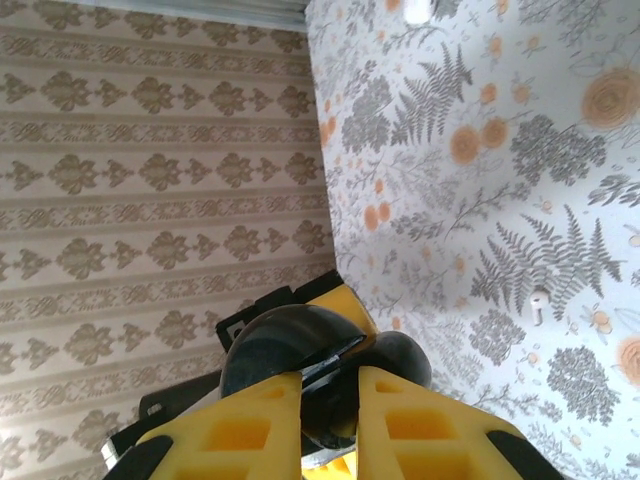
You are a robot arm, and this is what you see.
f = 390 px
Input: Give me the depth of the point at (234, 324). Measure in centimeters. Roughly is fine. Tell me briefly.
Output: Somewhere near 19 cm.
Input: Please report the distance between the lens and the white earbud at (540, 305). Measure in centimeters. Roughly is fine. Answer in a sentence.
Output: Its depth is about 35 cm.
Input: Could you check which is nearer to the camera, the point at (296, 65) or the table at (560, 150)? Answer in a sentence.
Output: The table at (560, 150) is closer to the camera.
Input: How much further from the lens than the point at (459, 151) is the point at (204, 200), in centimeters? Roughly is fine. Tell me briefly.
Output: Just about 30 cm.
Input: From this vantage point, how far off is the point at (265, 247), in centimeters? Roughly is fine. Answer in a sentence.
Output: The point at (265, 247) sits about 77 cm away.
